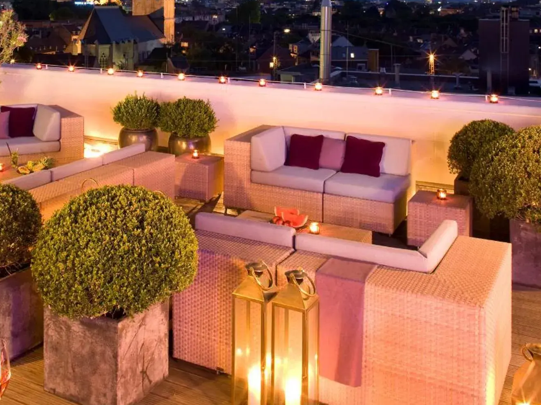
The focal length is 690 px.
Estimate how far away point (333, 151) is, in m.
6.023
